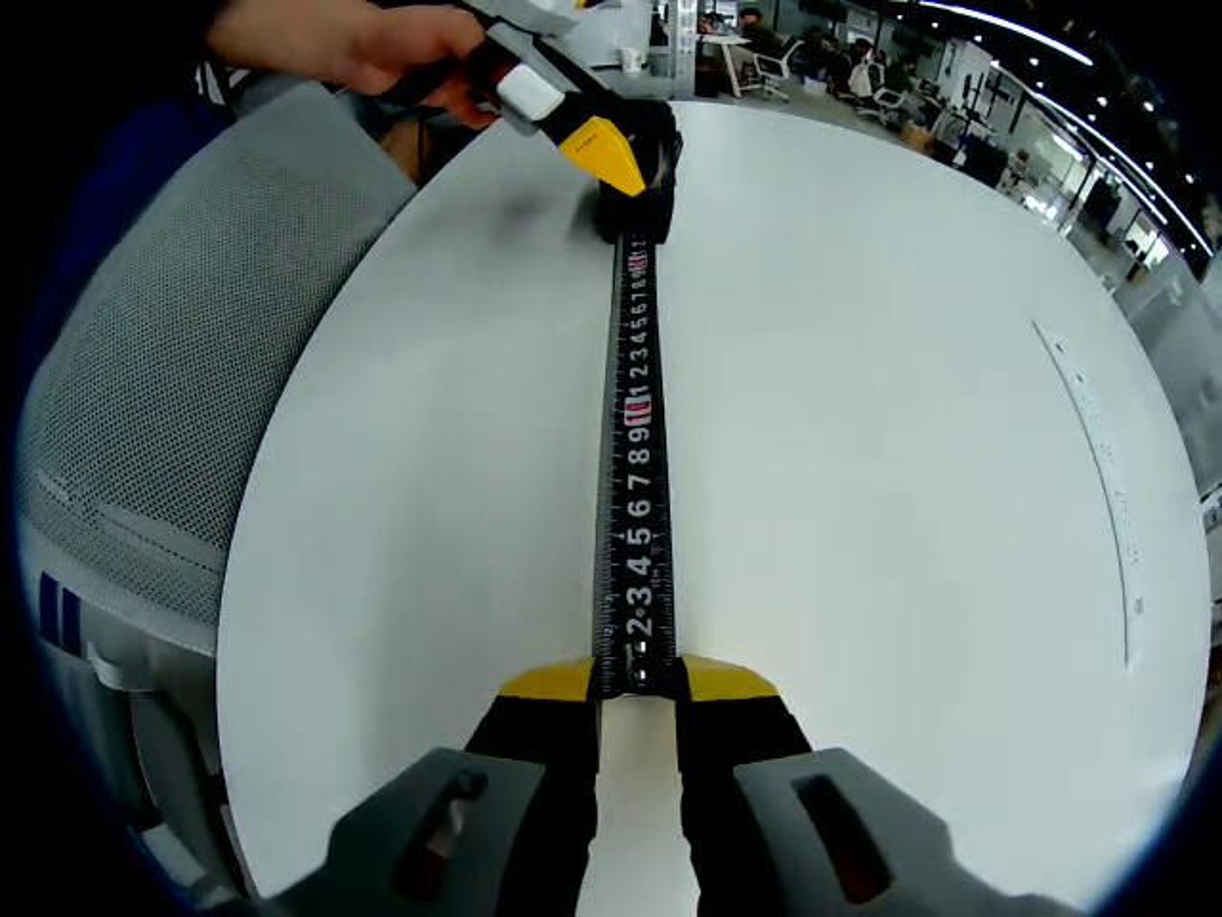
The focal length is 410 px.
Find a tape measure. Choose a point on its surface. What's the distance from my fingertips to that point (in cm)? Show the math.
Where the fingertips would meet: at (639, 653), depth ≈ 12.5 cm
Tape measure: at (634, 602), depth ≈ 11.8 cm
Ahead = object depth - fingertip depth = 11.8 - 12.5 = -0.7 cm
Right of the fingertips ≈ -0.2 cm
Down from the fingertips ≈ -2.1 cm
Total distance = √(ahead² + right² + down²) = √((-0.7)² + (-0.2)² + (-2.1)²) = 2.2 cm
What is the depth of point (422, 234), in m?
0.251
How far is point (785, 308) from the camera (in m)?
0.196
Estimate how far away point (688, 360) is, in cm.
18.1
